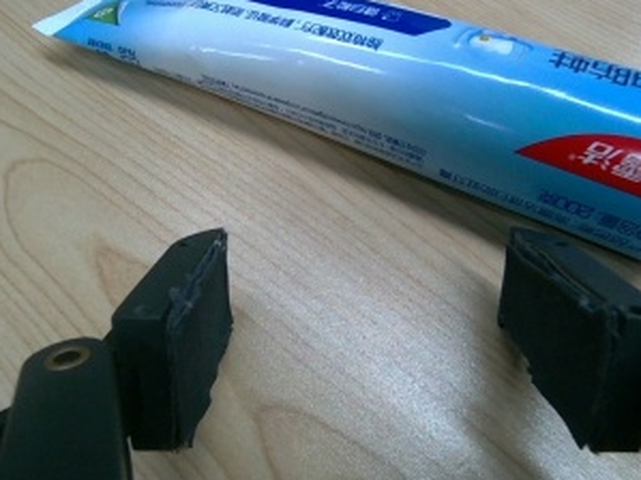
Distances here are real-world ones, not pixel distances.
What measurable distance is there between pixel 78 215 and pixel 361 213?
7.5 cm

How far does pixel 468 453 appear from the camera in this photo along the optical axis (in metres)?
0.09

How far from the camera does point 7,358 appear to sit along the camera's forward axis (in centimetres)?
10.5

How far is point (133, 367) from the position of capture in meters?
0.06

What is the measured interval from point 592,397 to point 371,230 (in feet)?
0.21

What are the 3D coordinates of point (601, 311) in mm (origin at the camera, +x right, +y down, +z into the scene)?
(38, 10, 63)

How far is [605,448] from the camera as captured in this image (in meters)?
0.07

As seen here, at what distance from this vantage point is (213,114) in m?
0.14

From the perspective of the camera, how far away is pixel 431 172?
0.11 meters

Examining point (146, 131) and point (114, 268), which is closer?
point (114, 268)

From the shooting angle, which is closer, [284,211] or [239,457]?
[239,457]

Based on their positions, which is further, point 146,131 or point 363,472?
point 146,131

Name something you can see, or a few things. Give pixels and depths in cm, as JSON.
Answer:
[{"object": "toothpaste tube", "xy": [429, 76], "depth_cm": 10.3}]

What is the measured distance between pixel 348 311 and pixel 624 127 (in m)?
0.07

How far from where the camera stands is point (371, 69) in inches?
4.25

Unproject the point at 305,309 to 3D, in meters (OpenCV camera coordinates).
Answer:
(-0.003, 0.016, 0.109)

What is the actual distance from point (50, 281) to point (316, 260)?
65 mm

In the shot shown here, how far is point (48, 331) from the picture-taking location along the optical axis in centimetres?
10.8
